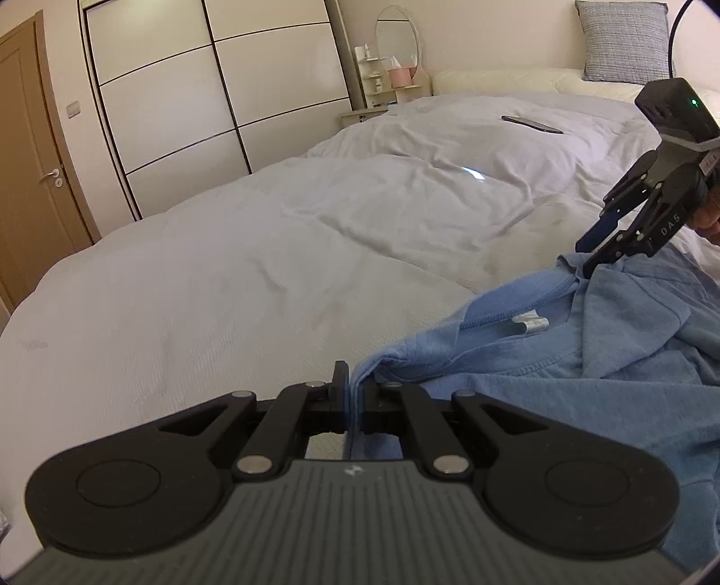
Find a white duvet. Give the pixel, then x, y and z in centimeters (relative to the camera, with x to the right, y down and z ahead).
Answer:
(269, 251), at (-13.6, -6.4, 52.3)

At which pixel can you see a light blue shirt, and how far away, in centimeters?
(585, 351), 20.0 centimeters

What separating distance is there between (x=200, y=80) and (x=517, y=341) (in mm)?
2215

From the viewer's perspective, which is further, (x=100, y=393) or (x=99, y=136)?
(x=99, y=136)

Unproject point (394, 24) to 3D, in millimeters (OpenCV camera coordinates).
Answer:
(239, -1675, 1624)

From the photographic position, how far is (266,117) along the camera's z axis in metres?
1.955

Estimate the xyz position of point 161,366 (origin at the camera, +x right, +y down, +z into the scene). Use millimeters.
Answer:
(-211, 81, 319)

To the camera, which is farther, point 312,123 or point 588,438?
point 312,123

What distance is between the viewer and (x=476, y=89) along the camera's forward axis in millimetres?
1329

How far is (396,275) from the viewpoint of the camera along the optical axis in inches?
15.18

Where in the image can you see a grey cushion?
[623,40]

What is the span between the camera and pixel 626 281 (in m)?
0.230

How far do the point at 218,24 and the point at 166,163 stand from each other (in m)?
0.986

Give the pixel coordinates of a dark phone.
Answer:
[531,123]

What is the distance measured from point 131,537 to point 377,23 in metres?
2.482

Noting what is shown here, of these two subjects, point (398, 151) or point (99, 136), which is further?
point (99, 136)

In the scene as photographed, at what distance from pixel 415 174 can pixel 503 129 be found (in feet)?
0.773

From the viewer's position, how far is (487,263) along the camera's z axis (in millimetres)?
364

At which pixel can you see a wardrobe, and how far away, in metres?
(202, 90), 1.658 metres

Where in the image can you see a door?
(32,149)

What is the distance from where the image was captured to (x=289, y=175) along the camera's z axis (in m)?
1.009

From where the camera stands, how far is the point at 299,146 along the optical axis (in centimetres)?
215.4

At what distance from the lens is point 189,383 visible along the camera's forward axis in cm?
29.1
